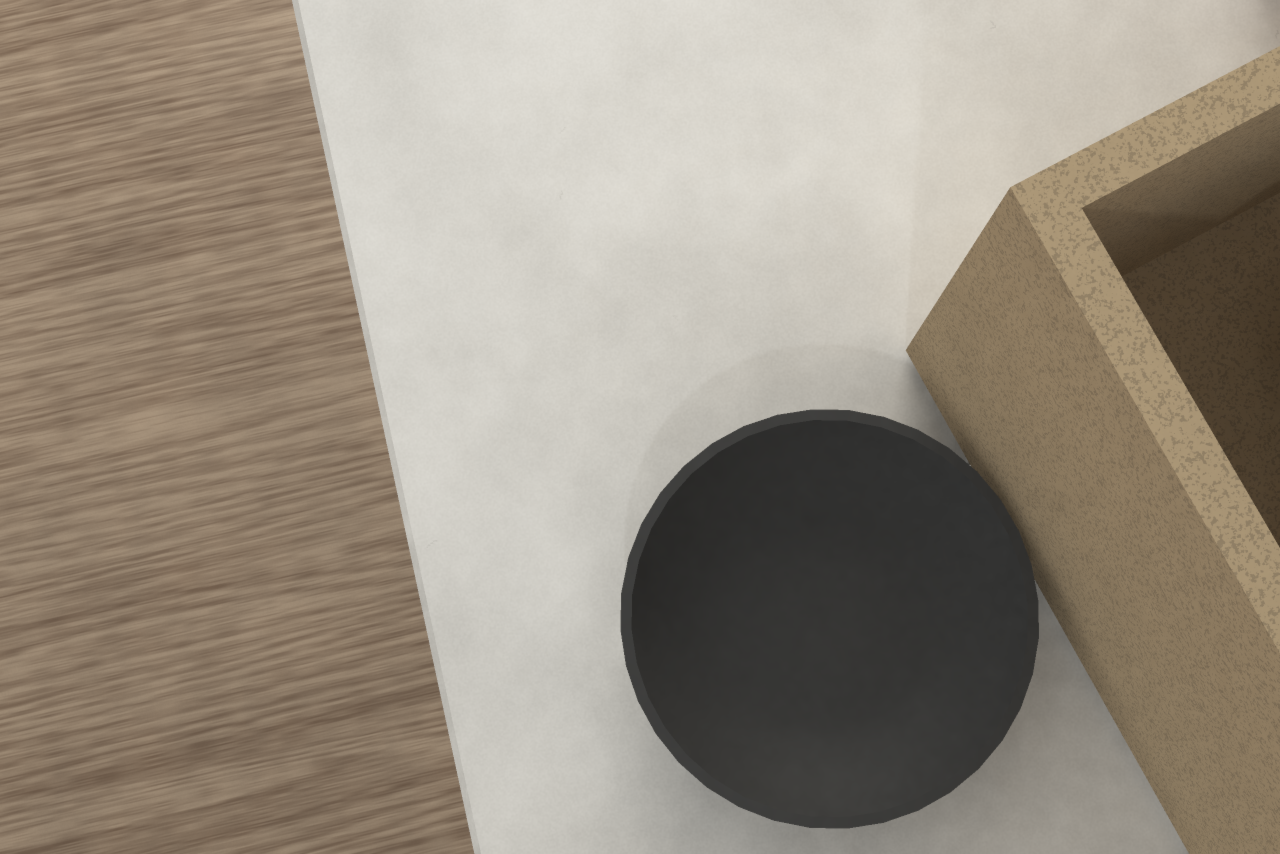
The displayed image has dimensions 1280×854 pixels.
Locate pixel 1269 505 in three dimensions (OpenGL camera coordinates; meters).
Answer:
(0.177, -0.022, -0.574)

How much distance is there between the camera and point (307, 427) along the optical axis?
1.249 m

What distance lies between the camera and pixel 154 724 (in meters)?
1.220

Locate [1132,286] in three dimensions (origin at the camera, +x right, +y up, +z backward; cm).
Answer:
(14.1, 4.0, -58.4)

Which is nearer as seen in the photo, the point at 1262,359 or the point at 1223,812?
the point at 1223,812

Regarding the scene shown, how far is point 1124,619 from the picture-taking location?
1.646 feet

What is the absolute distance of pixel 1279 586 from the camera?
1.323ft

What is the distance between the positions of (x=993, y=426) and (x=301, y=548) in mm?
770

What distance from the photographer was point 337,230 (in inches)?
49.92

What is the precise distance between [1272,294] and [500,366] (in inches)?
8.72

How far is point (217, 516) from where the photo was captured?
1240 millimetres

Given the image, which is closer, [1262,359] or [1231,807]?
[1231,807]

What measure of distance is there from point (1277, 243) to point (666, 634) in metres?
0.208

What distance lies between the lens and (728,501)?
1.864 ft

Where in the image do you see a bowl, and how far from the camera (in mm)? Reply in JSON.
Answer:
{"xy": [829, 618], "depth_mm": 570}

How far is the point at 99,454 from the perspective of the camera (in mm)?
1246

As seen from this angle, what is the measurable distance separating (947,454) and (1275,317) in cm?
10.9
